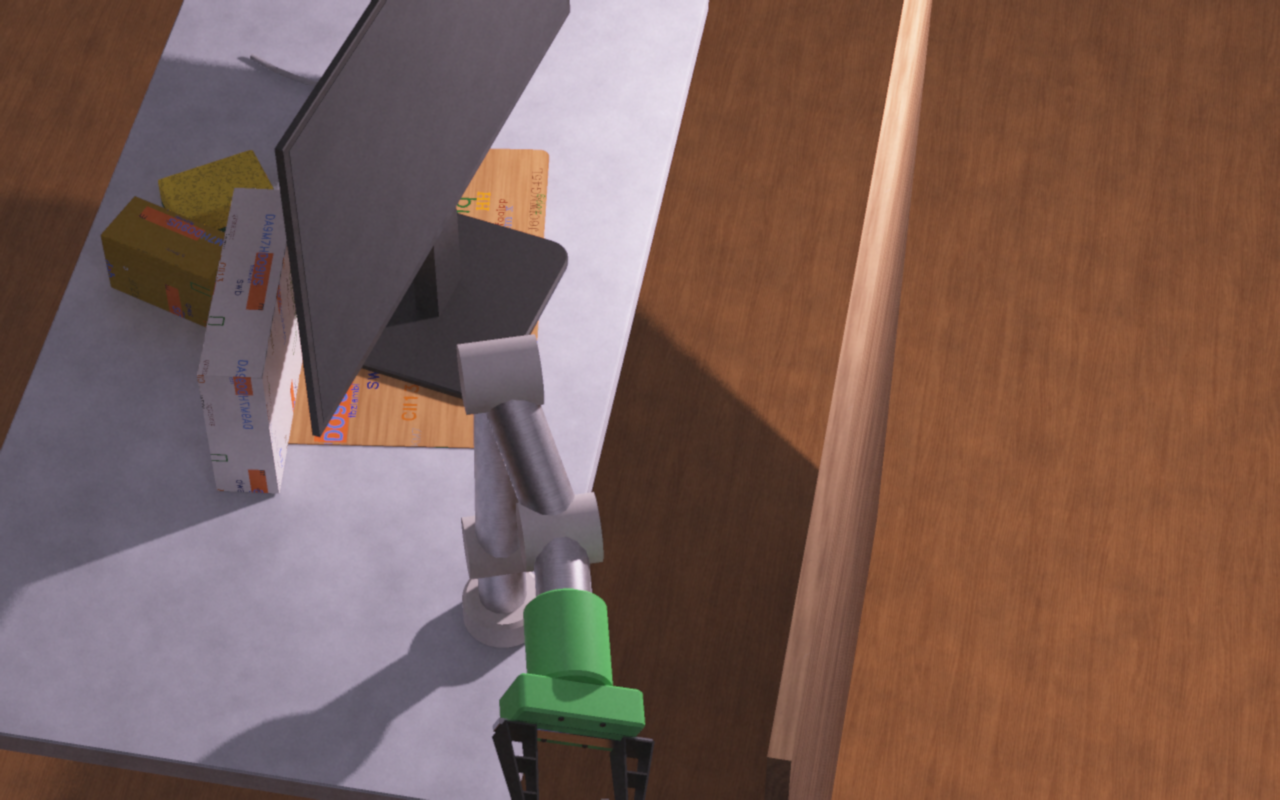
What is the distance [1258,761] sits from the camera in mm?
3700

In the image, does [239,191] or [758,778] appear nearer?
[239,191]

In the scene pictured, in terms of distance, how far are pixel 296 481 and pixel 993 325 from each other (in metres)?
1.58

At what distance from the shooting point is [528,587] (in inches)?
106.17

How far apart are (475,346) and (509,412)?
2.28 inches

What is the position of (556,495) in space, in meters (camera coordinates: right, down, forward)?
(-0.066, 0.075, 2.330)

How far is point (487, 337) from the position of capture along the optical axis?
291.7 cm

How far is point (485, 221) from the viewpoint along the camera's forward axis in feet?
9.89

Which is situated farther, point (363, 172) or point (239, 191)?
point (239, 191)

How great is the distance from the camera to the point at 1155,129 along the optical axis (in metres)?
4.40

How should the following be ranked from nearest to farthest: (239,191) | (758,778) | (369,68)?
(369,68), (239,191), (758,778)

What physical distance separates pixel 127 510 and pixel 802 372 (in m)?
1.49

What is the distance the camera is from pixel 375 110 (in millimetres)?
2563

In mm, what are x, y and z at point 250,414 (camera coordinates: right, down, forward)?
(-356, 13, 2715)

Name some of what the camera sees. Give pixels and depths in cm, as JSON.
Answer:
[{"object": "sponge", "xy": [212, 188], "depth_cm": 301.2}, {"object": "monitor", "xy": [402, 193], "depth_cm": 269.2}]

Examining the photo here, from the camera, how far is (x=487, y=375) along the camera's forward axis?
2.30 m

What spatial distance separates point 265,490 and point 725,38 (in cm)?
189.7

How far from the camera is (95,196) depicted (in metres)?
4.31
